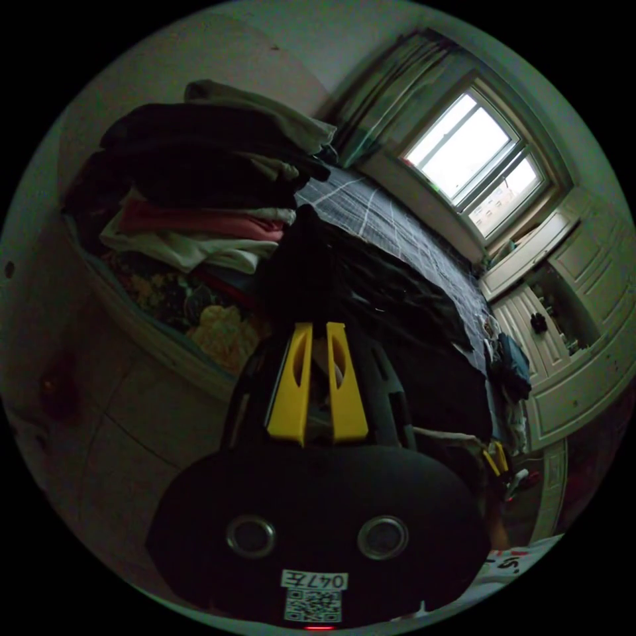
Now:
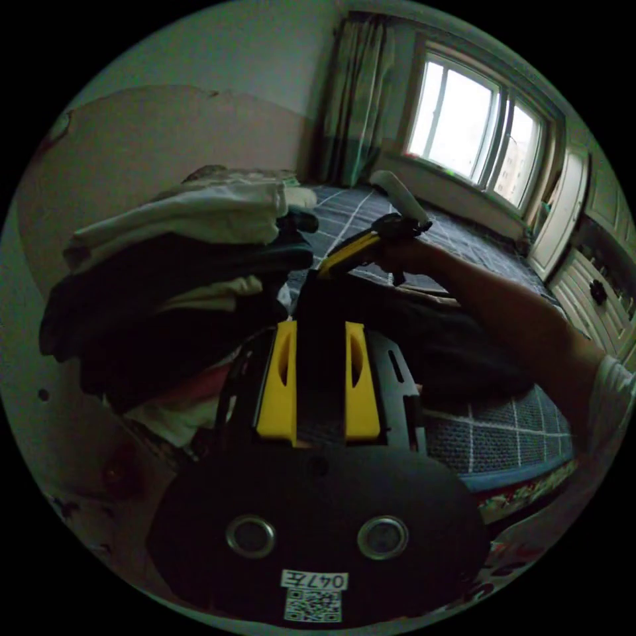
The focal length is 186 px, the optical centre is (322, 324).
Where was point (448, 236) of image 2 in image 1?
[413, 235]
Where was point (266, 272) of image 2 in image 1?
[301, 170]
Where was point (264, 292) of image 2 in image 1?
[292, 182]
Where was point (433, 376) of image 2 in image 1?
[381, 294]
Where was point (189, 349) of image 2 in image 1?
[235, 188]
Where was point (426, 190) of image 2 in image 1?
[408, 195]
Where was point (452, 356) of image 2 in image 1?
[396, 291]
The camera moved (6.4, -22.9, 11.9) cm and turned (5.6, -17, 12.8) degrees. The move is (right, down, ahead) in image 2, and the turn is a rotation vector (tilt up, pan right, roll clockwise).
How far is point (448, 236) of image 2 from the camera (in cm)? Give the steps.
In image 1: (413, 235)
Lens distortion: too large to triangulate
Estimated depth ~ 125.4 cm
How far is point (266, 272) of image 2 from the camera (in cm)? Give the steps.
In image 1: (301, 170)
Lens distortion: too large to triangulate
Estimated depth ~ 25.4 cm
